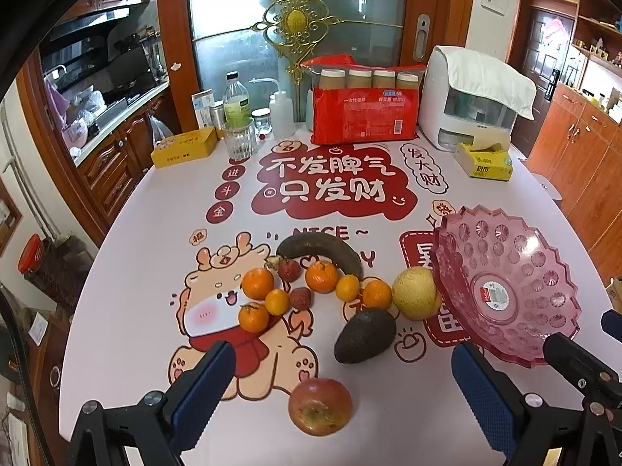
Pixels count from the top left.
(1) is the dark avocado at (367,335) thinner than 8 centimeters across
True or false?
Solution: True
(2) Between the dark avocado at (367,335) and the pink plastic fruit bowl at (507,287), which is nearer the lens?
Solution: The dark avocado
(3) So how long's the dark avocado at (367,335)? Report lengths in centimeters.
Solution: Around 8.0 centimeters
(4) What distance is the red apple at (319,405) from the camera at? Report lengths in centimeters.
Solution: Around 23.4 centimeters
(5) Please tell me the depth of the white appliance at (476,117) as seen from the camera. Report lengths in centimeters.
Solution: Around 54.2 centimeters
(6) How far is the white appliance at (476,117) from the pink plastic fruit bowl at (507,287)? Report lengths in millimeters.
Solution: Around 467 millimeters
